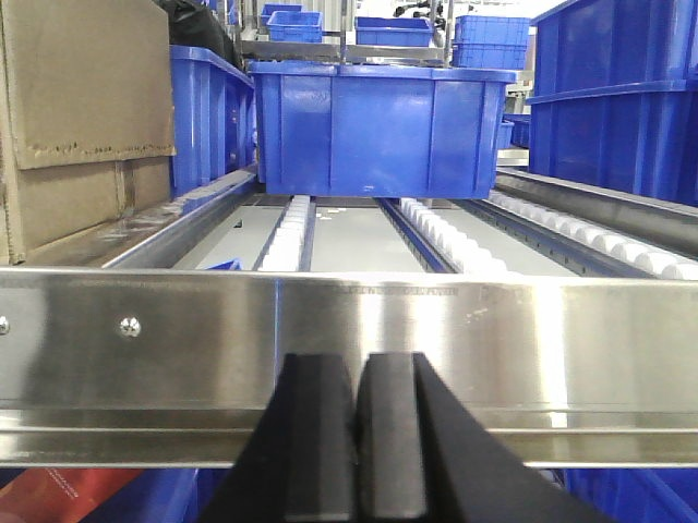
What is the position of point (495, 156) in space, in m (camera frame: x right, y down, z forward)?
(0.207, -0.126, 0.767)

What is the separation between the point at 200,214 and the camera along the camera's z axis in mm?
493

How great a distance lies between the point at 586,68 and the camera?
0.881 meters

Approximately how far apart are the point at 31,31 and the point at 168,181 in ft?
1.056

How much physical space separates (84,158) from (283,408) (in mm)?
348

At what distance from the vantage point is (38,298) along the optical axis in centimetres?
24.1

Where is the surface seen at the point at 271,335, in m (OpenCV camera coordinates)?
(-0.037, 0.042, 0.249)

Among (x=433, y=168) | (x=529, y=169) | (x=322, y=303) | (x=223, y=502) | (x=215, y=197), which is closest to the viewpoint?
(x=223, y=502)

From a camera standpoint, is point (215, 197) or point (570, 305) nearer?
point (570, 305)

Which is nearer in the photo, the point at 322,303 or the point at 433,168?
the point at 322,303

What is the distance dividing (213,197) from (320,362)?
0.496 meters

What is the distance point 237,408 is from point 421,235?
366 mm

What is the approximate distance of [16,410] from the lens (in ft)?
0.814

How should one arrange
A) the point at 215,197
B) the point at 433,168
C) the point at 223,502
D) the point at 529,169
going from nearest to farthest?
the point at 223,502 → the point at 215,197 → the point at 433,168 → the point at 529,169

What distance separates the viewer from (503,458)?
2.95 inches

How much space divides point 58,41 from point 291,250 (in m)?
0.208

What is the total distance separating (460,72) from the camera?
2.342 ft

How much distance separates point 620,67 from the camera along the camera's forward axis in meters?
0.795

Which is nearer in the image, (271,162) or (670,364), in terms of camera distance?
(670,364)

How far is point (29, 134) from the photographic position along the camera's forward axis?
1.006 feet

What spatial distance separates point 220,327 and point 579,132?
824mm

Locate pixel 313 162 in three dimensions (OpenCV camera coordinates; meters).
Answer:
(-0.052, -0.116, 0.756)

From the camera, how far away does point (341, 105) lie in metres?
0.723
